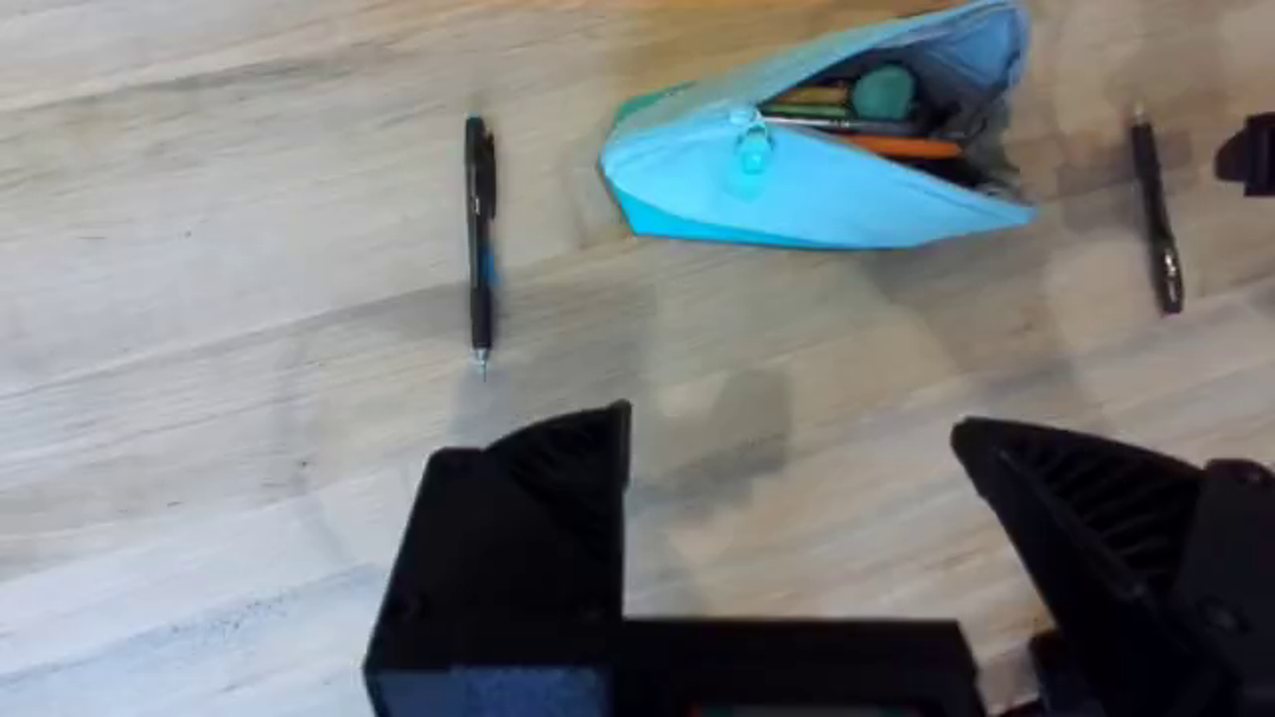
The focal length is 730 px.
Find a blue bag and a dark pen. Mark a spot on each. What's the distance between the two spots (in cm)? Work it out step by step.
Blue bag: pixel (720, 176), depth ≈ 36.8 cm
Dark pen: pixel (481, 142), depth ≈ 40.1 cm
Offset across the image ≈ 13.1 cm
Depth offset = 40.1 − 36.8 = 3.3 cm
Straight-line distance = √(offset across the image² + depth offset²) = √(13.1² + 3.3²) = 13.5 cm
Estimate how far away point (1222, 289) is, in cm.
50.2
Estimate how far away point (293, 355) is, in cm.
39.2
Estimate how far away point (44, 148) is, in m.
0.37
